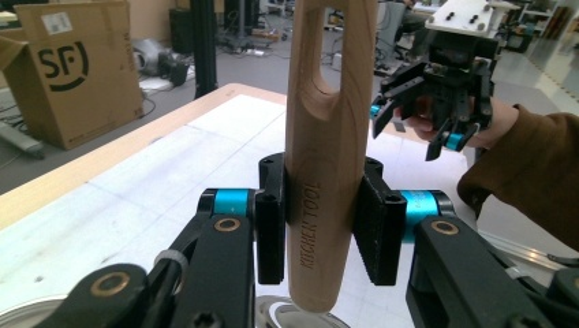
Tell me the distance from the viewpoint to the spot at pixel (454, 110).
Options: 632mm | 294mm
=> 294mm
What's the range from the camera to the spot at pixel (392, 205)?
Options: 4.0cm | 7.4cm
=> 7.4cm
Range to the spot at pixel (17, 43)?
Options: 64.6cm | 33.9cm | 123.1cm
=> 123.1cm
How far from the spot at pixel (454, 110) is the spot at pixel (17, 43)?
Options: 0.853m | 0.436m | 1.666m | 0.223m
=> 1.666m
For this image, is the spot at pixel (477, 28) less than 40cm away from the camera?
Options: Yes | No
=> Yes
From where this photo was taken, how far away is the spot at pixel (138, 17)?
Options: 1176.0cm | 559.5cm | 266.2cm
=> 266.2cm
